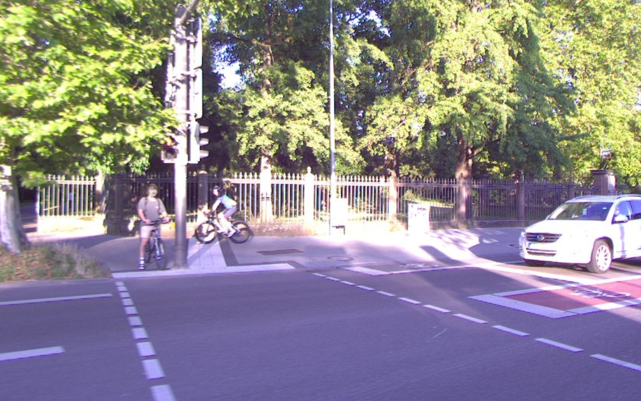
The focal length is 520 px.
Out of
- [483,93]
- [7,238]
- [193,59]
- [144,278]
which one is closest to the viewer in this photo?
[144,278]

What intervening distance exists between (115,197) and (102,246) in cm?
493

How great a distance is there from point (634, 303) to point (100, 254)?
1115cm

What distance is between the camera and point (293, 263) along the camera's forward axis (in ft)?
40.4

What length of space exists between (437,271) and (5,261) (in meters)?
8.46

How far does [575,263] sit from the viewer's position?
11876 millimetres

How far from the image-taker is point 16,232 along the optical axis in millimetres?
10950

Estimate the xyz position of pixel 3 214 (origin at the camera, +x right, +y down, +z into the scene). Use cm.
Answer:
(-637, 27, 1058)

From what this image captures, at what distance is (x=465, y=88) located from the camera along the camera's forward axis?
2049cm

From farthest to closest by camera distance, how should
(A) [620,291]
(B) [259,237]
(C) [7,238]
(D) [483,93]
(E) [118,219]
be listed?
1. (D) [483,93]
2. (E) [118,219]
3. (B) [259,237]
4. (C) [7,238]
5. (A) [620,291]

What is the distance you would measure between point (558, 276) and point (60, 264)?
31.6ft

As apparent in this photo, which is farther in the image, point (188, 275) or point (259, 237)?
point (259, 237)

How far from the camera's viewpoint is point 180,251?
11649 mm

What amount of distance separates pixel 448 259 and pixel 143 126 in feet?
25.6

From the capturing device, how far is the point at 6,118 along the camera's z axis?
10542mm

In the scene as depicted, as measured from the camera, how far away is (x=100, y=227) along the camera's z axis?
20.0 meters

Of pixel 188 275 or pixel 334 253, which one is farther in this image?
pixel 334 253

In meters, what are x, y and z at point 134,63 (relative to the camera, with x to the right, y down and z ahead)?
(-3.42, -2.43, 9.59)

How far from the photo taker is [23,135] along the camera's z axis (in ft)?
34.9

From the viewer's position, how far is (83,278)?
9.85m

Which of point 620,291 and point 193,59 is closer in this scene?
point 620,291

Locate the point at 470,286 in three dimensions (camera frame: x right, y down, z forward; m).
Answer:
(2.53, 1.39, 8.74)

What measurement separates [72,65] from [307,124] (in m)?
10.6
